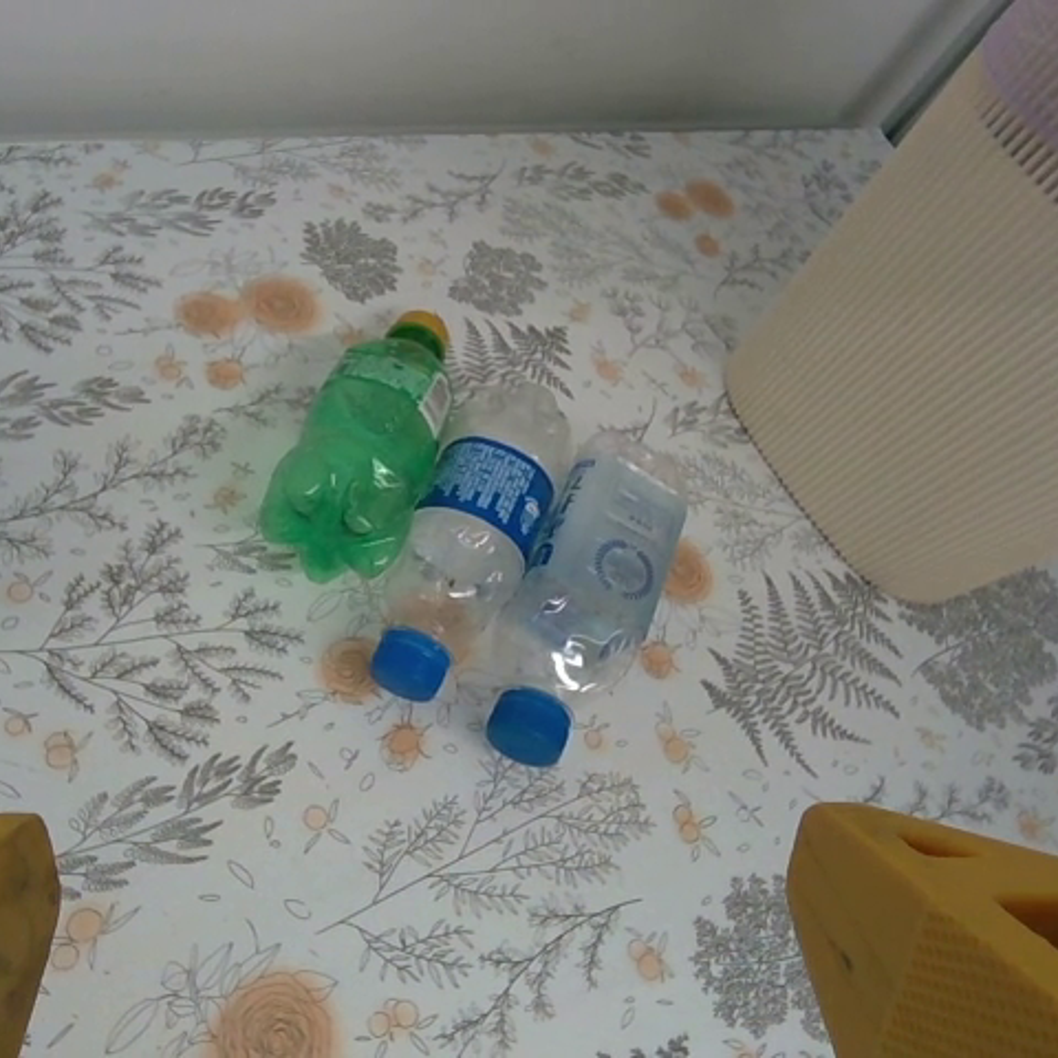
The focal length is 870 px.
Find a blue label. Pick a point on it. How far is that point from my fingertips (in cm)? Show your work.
Where the fingertips would meet: pixel (422, 852), depth ≈ 9.3 cm
Blue label: pixel (486, 479), depth ≈ 37.4 cm
Forward = object depth − fingertip depth = 37.4 − 9.3 = 28.1 cm
Right of the fingertips ≈ 3.3 cm
Down from the fingertips ≈ -5.6 cm
Distance = √(forward² + right² + down²) = √(28.1² + 3.3² + (-5.6)²) = 28.8 cm
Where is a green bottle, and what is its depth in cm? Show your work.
Position in the image: (342, 494)
Opposite edges: (310, 415), (430, 475)
Size in the image = √((430 − 310)² + (475 − 415)²) = 134 px
Physical size ≈ 5.7 cm
Distance from the camera = focal length × physical size / size in the image = 870 × 5.7 / 134 = 37.0 cm
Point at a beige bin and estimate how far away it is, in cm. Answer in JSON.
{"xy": [926, 386], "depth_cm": 41.5}
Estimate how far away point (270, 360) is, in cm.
44.2
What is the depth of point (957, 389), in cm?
40.3
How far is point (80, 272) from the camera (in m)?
0.433
